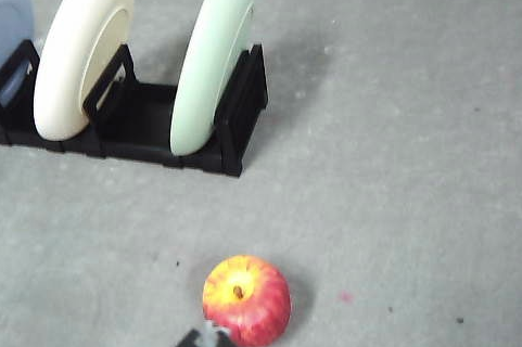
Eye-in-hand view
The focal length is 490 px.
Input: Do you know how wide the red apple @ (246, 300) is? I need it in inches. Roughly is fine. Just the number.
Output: 3
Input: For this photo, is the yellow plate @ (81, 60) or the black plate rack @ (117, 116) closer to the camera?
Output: yellow plate
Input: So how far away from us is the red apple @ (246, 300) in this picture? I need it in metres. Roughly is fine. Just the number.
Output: 0.37
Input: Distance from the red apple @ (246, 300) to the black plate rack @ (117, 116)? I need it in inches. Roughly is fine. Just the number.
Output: 13
